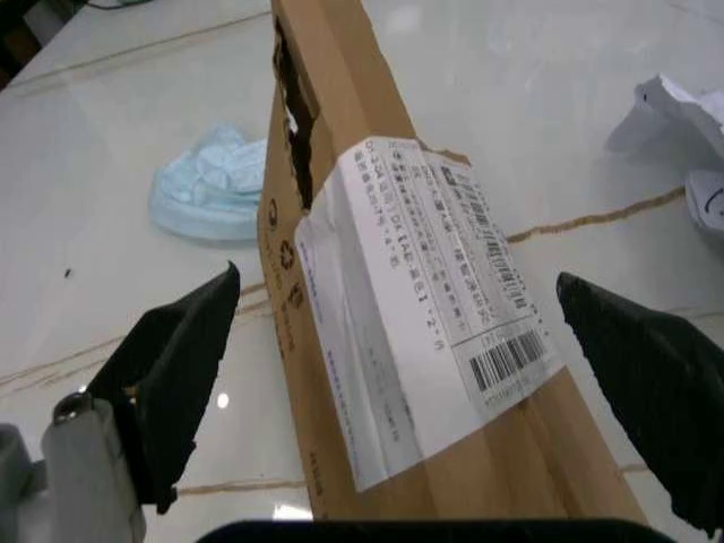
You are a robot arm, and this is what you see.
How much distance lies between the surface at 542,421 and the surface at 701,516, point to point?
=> 3.9 cm
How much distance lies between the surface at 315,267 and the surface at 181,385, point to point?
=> 5.9 cm
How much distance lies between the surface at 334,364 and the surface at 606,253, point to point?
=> 14.6 cm
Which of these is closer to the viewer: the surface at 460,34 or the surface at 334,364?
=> The surface at 334,364
